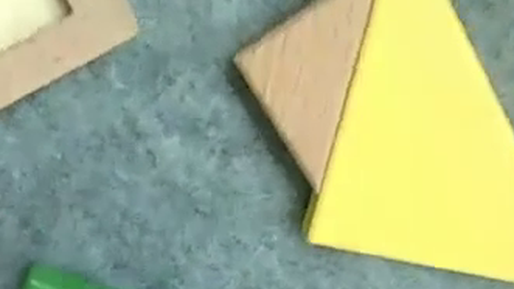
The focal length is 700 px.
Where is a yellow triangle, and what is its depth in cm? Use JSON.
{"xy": [429, 185], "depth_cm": 15.0}
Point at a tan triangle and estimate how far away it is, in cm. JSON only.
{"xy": [298, 69], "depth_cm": 14.1}
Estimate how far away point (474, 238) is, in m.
0.155
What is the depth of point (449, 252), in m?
0.156
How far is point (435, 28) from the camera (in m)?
0.139
